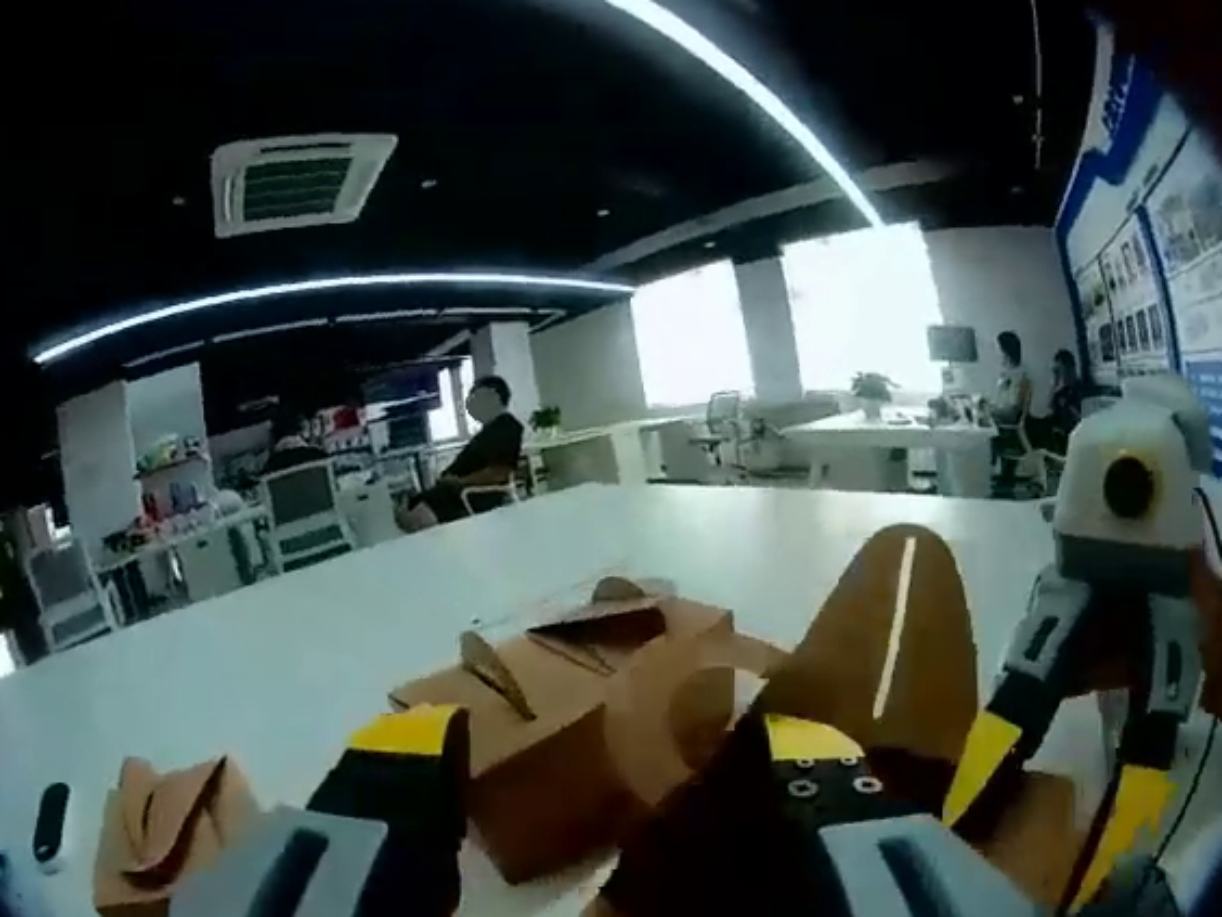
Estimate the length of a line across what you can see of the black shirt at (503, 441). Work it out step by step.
True size ≈ 38.9 cm
Opposite edges: (472, 473), (521, 424)
Size in pixels = sqrt((521 - 472)^2 + (473 - 424)^2) = 69 px
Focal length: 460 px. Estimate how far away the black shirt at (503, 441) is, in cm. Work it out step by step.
Depth = focal length * true size / size in pixels = 460 * 38.9 / 69 = 259.3 cm
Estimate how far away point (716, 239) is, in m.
4.019
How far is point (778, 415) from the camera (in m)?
4.171
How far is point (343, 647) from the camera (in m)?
0.461
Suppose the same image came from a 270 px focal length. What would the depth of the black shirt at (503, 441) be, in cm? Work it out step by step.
Depth = focal length * true size / size in pixels = 270 * 38.9 / 69 = 152.2 cm
